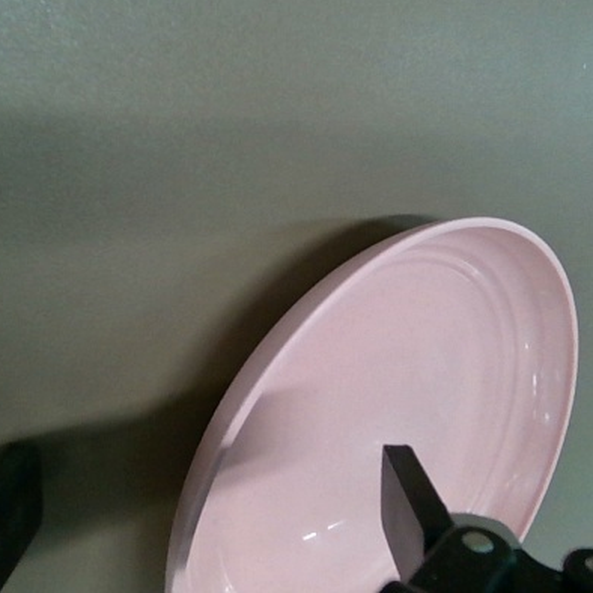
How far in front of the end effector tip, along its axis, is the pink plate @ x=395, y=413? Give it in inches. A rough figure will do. About 2in.
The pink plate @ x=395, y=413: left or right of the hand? Right.
